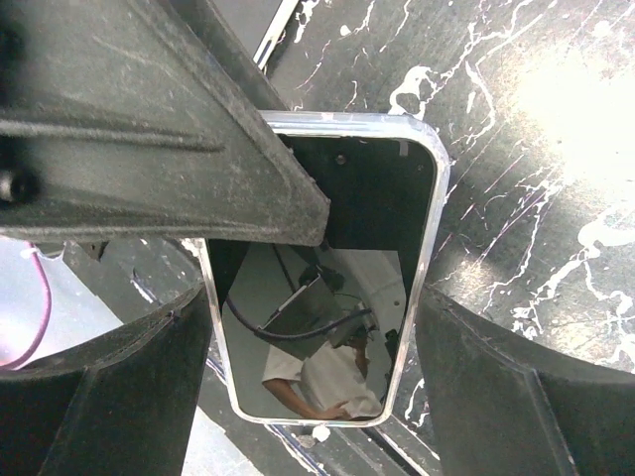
(1) How much more distant than the spot at pixel x=491, y=356 is the spot at pixel x=509, y=229? (in meters) Answer in JSON.
Solution: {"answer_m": 0.140}
(2) Estimate how far the spot at pixel x=165, y=72 lies from the spot at pixel x=122, y=337 in the physical scene. (in meters) Answer in JSON.
Solution: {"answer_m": 0.061}
(3) Which of the spot at pixel x=50, y=211 and the spot at pixel x=364, y=49 is at the greater distance from the camera? Answer in JSON.
Solution: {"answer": "spot at pixel x=364, y=49"}
(4) Between the spot at pixel x=50, y=211 and the spot at pixel x=509, y=229, how far is it? (in meters) Answer in JSON.
Solution: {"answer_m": 0.217}
(5) If I'm looking through this camera, how far away is the spot at pixel x=122, y=337? (in meters) Answer in JSON.
Solution: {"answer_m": 0.092}
(6) Which is further off, the spot at pixel x=165, y=72 or the spot at pixel x=406, y=194? Answer in JSON.
Solution: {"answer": "spot at pixel x=406, y=194"}
